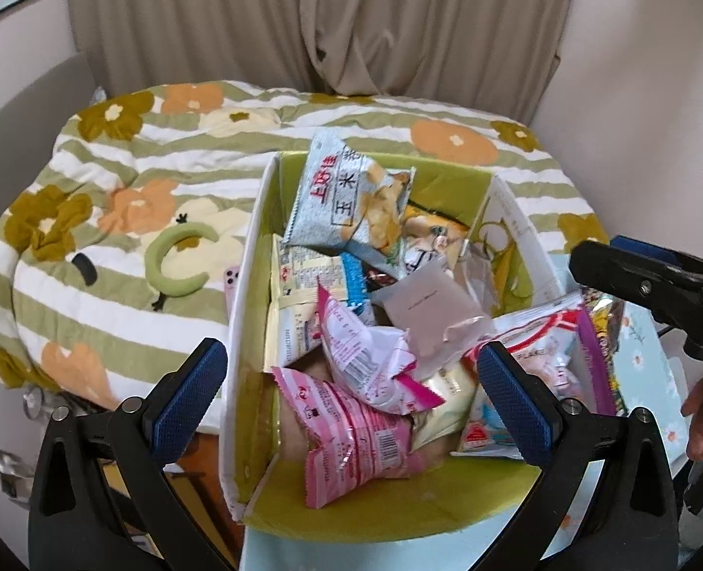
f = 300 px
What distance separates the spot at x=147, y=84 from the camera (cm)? 85.1 centimeters.
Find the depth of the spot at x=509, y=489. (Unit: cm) 15.6 centimeters.
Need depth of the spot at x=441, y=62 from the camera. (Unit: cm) 98.5 centimeters.
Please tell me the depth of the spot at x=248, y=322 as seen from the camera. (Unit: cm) 18.9 centimeters.
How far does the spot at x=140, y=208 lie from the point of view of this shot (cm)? 62.1 centimeters.
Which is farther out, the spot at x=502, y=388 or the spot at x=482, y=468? The spot at x=482, y=468.
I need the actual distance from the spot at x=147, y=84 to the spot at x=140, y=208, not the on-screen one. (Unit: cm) 77.5 centimeters.
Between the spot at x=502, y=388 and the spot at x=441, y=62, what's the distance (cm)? 137.0 centimeters.
